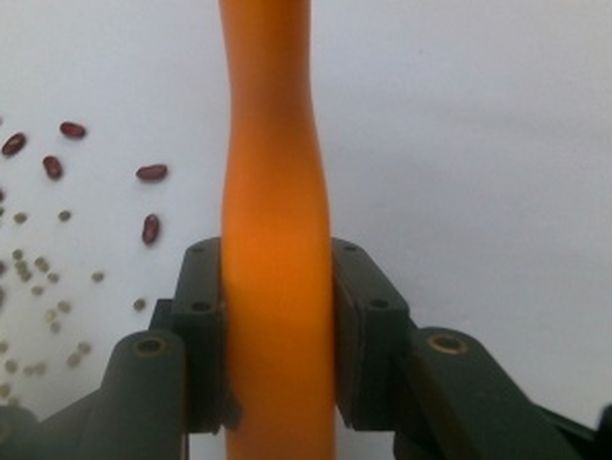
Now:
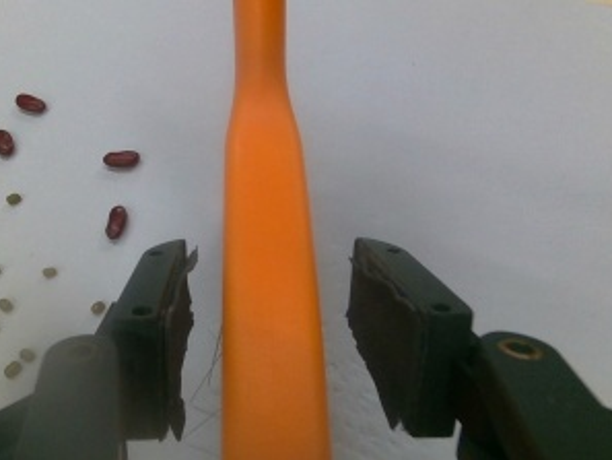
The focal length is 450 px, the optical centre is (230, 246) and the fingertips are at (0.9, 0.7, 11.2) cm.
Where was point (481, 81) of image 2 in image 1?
[487, 63]
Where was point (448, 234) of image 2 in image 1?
[457, 216]
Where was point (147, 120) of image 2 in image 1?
[174, 135]
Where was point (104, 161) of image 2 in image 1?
[137, 176]
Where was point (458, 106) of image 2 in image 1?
[465, 90]
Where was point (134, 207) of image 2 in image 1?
[166, 214]
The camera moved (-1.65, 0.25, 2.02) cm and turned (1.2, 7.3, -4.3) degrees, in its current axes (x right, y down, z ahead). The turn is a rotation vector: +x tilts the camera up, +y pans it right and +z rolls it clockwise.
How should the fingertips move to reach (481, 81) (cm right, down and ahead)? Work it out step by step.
Match in image 1: (487, 63)
Lens distortion: small
Without the rotation = (487, 63) rotated by (-1.2, -7.3, 4.3) degrees = (426, 101)
Shift in x = 426 - 481 = -55 px
Pixels from centre = 426 - 230 = 196 px
Depth = (focal length * move right - pixels from centre * move ahead) / shift = (450 * (-1.65) - 196 * 2.02) / (-55) = (-742.5 - 395.92) / (-55) = -1138.42 / (-55) = 20.7 cm
Right of the camera ≈ 11.7 cm
Down from the camera ≈ -7.7 cm
Offset = (right, down, depth) - fingertips = (11.7, -7.7, 20.7) - (0.9, 0.7, 11.2) = (10.8, -8.4, 9.5) cm
Between the fingers? no
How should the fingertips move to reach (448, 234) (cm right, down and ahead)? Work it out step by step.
Match in image 1: (457, 216)
Lens distortion: small
Without the rotation = (457, 216) rotated by (-1.2, -7.3, 4.3) degrees = (390, 241)
Shift in x = 390 - 448 = -58 px
Pixels from centre = 390 - 230 = 160 px
Depth = (focal length * move right - pixels from centre * move ahead) / shift = (450 * (-1.65) - 160 * 2.02) / (-58) = (-742.5 - 323.2) / (-58) = -1065.7 / (-58) = 18.4 cm
Right of the camera = (x - centre x) * depth / focal length = (448 - 230) * 18.4 / 450 = 8.9 cm
Down from the camera = (y - centre y) * depth / focal length = (234 - 246) * 18.4 / 450 = -0.5 cm
Offset = (right, down, depth) - fingertips = (8.9, -0.5, 18.4) - (0.9, 0.7, 11.2) = (8.0, -1.2, 7.2) cm
Between the fingers? no
